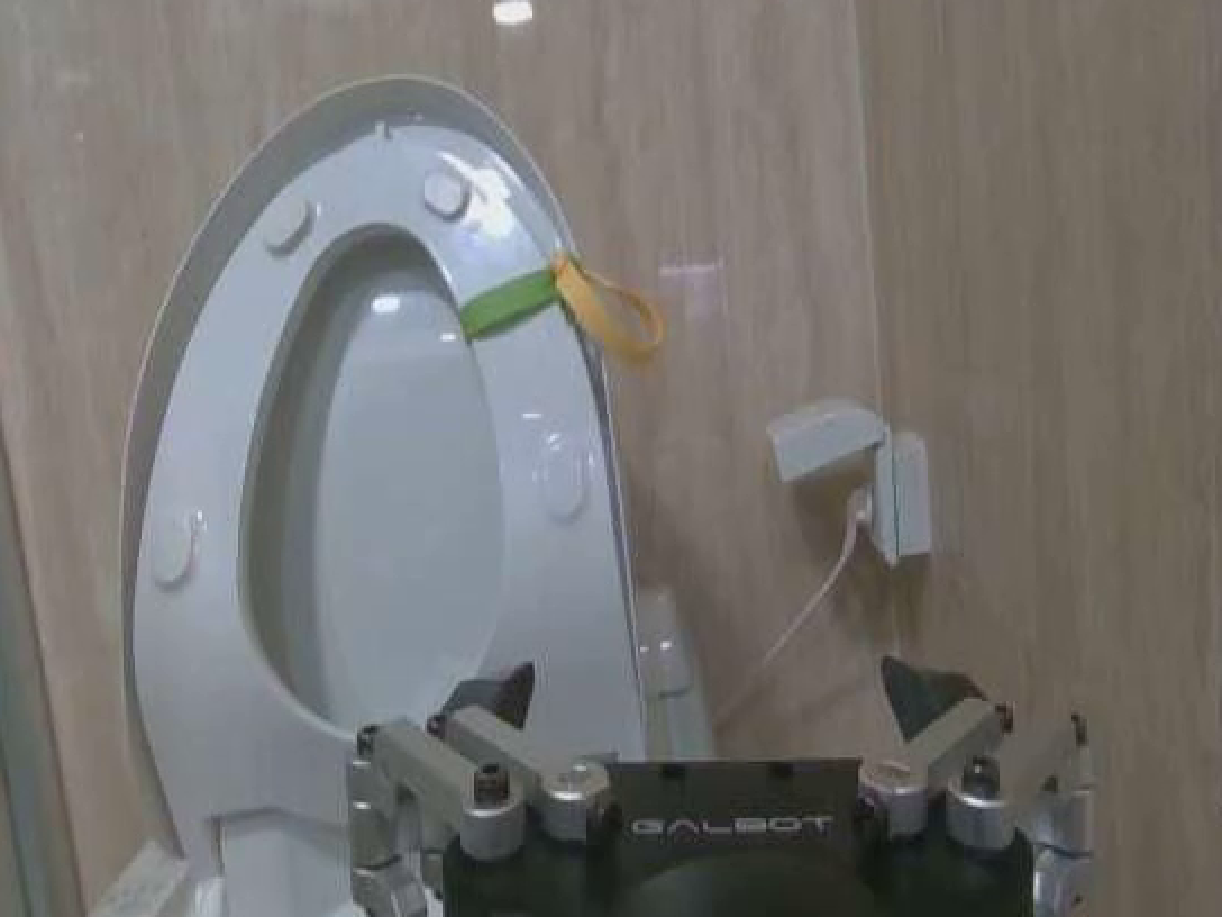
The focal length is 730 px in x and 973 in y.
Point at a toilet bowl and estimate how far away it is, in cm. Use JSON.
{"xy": [374, 495], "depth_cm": 59.9}
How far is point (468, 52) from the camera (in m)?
0.837
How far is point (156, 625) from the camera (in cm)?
52.5
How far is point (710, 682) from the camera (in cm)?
85.0
